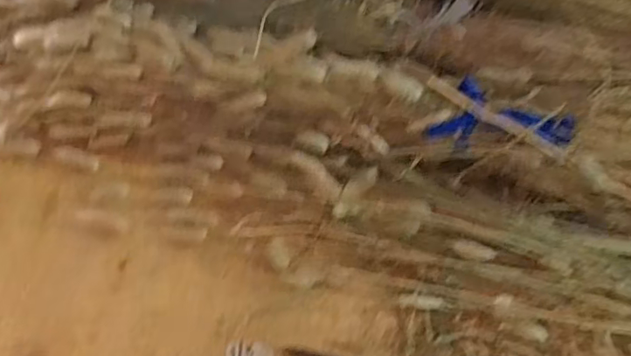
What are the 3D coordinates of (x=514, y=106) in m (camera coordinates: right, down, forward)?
(0.185, -0.067, 0.513)

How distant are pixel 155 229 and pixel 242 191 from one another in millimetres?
90

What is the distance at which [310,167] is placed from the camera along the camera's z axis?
0.512 metres

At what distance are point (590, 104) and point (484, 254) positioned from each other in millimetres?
173

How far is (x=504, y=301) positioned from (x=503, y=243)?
5.0 cm

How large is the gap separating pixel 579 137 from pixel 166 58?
0.402 metres

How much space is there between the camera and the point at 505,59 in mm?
574

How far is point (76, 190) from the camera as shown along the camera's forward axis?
533mm

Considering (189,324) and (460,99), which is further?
(460,99)

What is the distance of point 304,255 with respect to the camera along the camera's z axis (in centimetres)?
50.0

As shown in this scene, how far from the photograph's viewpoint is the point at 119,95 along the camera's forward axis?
21.62 inches

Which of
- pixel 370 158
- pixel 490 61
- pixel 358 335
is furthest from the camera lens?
pixel 490 61

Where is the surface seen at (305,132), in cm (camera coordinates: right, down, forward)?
(-1.0, -4.5, 54.1)

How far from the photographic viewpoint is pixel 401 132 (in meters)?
0.524

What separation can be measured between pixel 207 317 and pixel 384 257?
16.5 cm

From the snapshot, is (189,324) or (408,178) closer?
(189,324)

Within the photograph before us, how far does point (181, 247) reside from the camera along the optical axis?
1.640ft

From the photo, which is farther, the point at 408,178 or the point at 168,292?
the point at 408,178

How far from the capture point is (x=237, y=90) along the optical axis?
0.528 m

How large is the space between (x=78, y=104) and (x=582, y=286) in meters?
0.510

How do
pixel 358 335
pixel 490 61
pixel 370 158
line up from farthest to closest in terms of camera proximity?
1. pixel 490 61
2. pixel 370 158
3. pixel 358 335

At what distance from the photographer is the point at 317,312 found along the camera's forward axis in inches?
18.39

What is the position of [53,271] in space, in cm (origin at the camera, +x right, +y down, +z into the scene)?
(-23.7, 8.5, 48.2)
